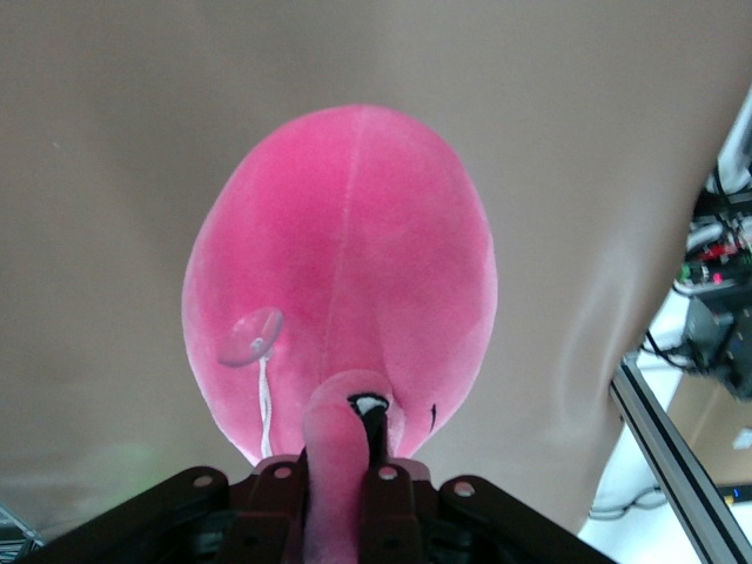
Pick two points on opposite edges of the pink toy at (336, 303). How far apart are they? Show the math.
Physical size: about 14.4 cm
Edge pixels: (239, 448), (445, 143)
Apparent size = sqrt((445 - 239)^2 + (448 - 143)^2) = 368 px
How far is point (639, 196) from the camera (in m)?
0.51
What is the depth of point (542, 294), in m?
0.60
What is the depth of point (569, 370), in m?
0.69
